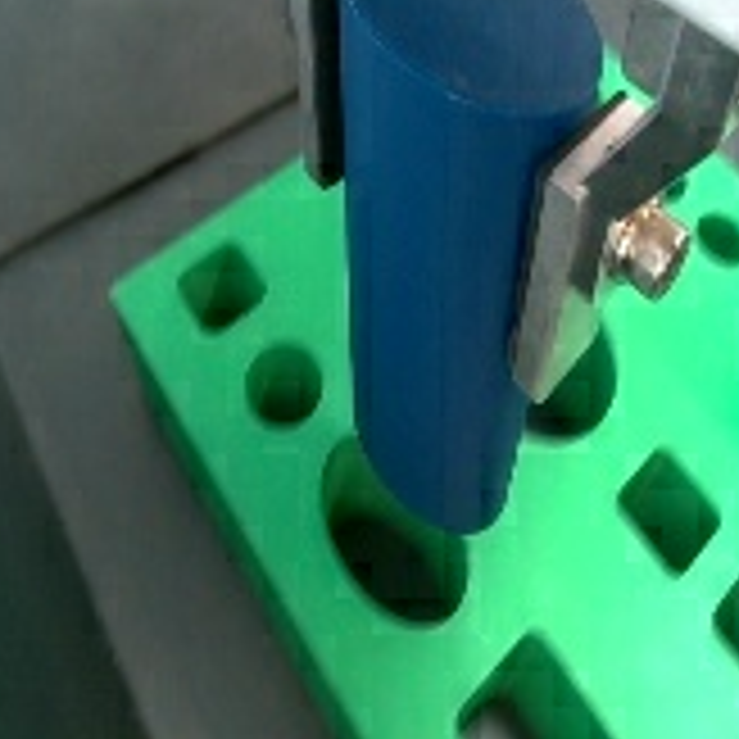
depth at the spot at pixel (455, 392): 0.151 m
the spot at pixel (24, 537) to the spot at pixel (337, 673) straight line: 0.115 m
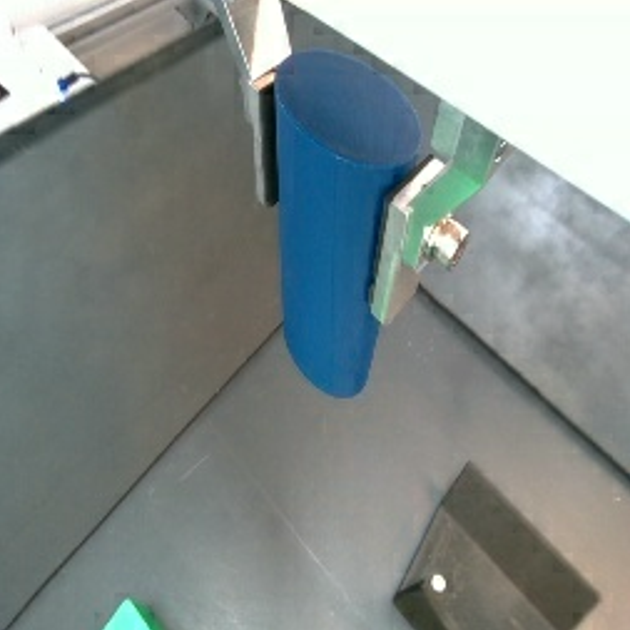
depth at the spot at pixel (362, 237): 0.127 m
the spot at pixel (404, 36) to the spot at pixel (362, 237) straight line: 0.055 m
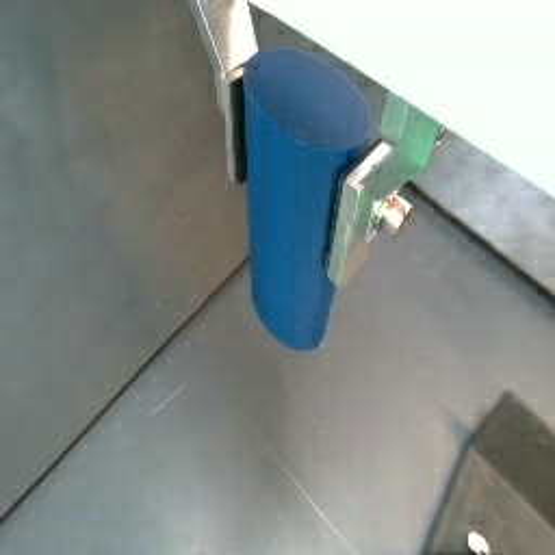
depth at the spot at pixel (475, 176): 0.333 m
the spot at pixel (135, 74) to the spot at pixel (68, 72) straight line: 0.042 m
